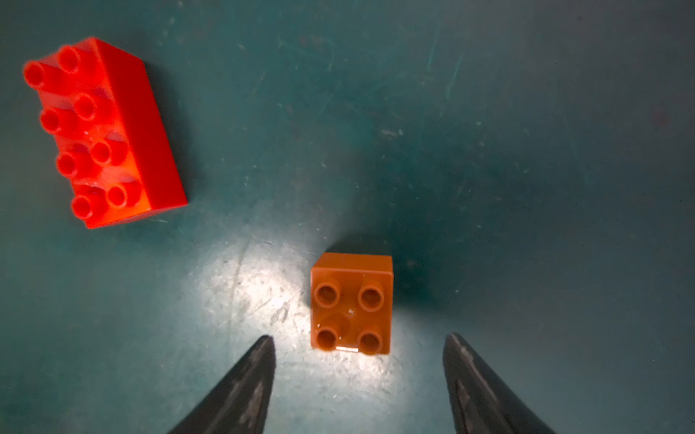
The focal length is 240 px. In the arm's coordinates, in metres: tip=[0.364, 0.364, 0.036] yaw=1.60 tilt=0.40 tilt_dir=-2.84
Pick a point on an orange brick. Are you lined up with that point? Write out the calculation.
Orange brick: at (352, 302)
Spot straight below the gripper: (350, 353)
Offset right in the picture ≈ 0.001 m
Offset up in the picture ≈ 0.019 m
Picture right, in the arm's axes = (cos(yaw), sin(yaw)) = (cos(1.60), sin(1.60)) = (-0.029, 1.000)
Picture up, in the arm's axes = (-sin(yaw), cos(yaw)) = (-1.000, -0.029)
Move = offset right × picture right + offset up × picture up = 0.001 × (-0.029, 1.000) + 0.019 × (-1.000, -0.029) = (-0.019, 0.000) m
New position = tip + move = (0.364, 0.364) + (-0.019, 0.000) = (0.345, 0.364) m
Length of the move = √((-0.019)² + 0.000²) = 0.019 m
Lined up (within 0.02 m)? 0.019 < 0.02, so yes
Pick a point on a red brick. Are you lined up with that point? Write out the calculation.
Red brick: at (102, 131)
Spot straight below the gripper: (350, 353)
Offset right in the picture ≈ -0.104 m
Offset up in the picture ≈ 0.081 m
Picture right, in the arm's axes = (cos(yaw), sin(yaw)) = (cos(1.60), sin(1.60)) = (-0.029, 1.000)
Picture up, in the arm's axes = (-sin(yaw), cos(yaw)) = (-1.000, -0.029)
Move = offset right × picture right + offset up × picture up = -0.104 × (-0.029, 1.000) + 0.081 × (-1.000, -0.029) = (-0.078, -0.106) m
New position = tip + move = (0.364, 0.364) + (-0.078, -0.106) = (0.286, 0.258) m
Length of the move = √((-0.078)² + (-0.106)²) = 0.132 m
Lined up (within 0.02 m)? 0.132 ≥ 0.02, so no
